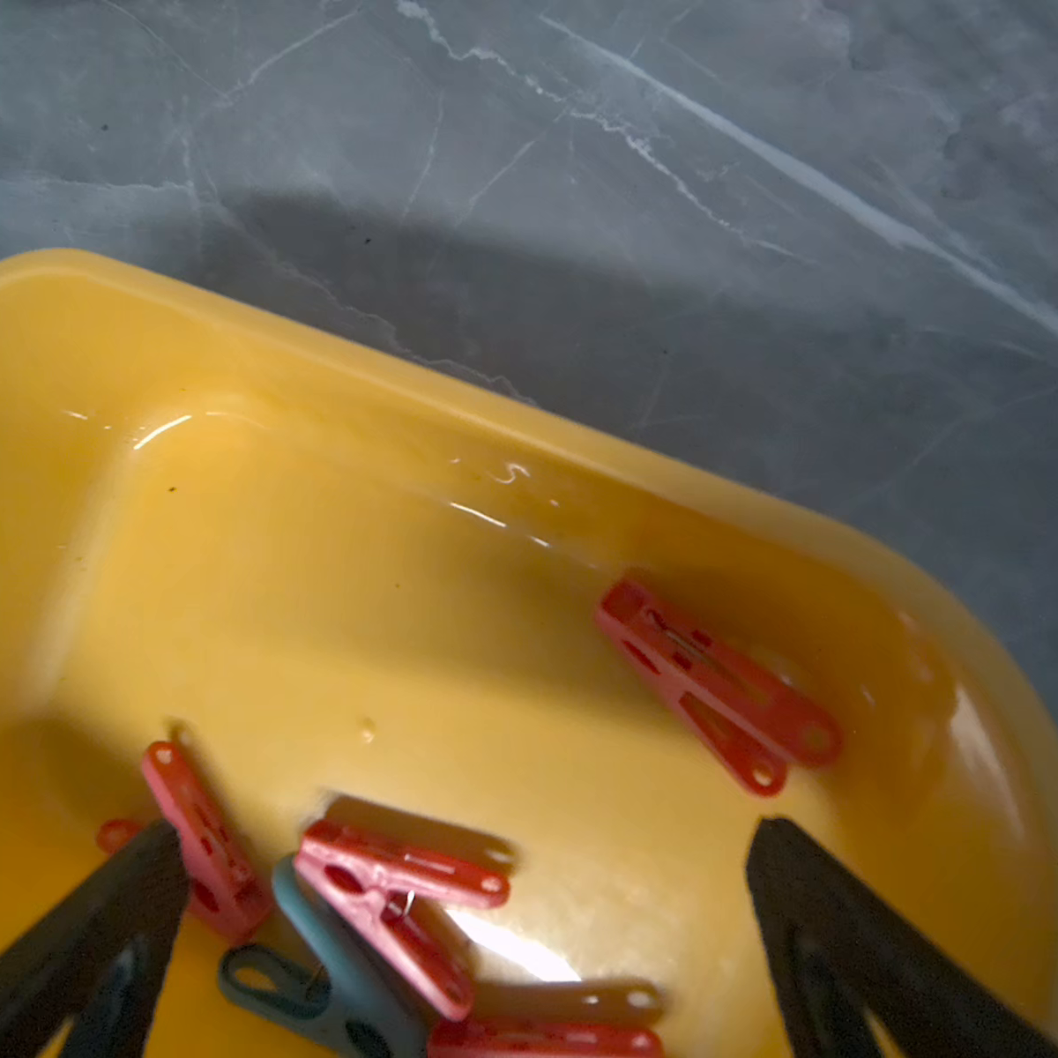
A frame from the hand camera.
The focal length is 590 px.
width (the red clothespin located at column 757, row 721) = 0.020m
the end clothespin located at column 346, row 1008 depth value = 0.147m
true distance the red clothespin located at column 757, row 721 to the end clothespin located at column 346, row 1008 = 0.119m
